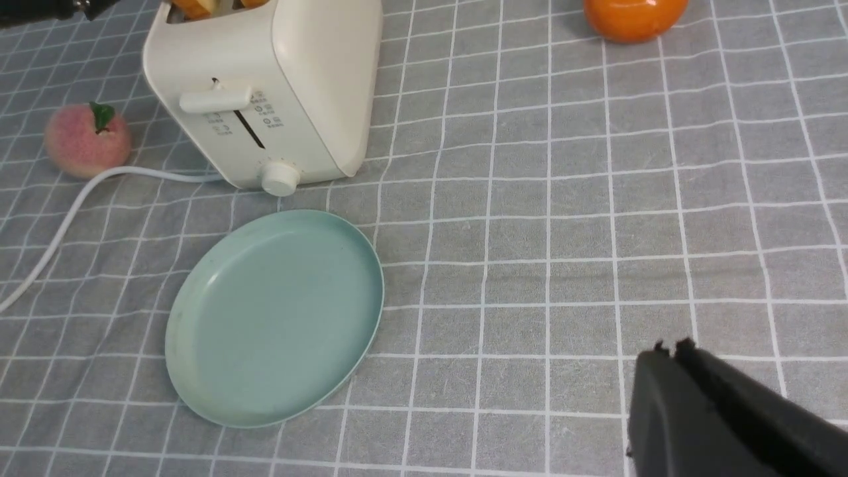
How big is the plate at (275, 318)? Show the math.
Actual span ~ 19.3 cm
Edge pixels: (187, 405), (360, 232)
Apparent span = sqrt((360 - 187)**2 + (405 - 232)**2) = 245 px
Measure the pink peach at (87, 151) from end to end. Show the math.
Actual span ~ 7.5 cm
Edge pixels: (87, 105), (87, 178)
Apparent span = 178 - 105 = 73 px
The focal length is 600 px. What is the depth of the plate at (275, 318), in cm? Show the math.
Depth = focal length * actual span / apparent span = 600 * 19.3 / 245 = 47.3 cm
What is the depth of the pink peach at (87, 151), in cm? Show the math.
Depth = focal length * actual span / apparent span = 600 * 7.5 / 73 = 61.6 cm
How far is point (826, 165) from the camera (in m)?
0.450
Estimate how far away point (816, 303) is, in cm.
40.2
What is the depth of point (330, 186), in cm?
56.6
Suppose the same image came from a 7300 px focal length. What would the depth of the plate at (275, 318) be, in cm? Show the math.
Depth = focal length * actual span / apparent span = 7300 * 19.3 / 245 = 575.1 cm
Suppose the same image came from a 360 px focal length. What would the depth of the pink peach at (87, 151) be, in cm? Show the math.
Depth = focal length * actual span / apparent span = 360 * 7.5 / 73 = 37.0 cm
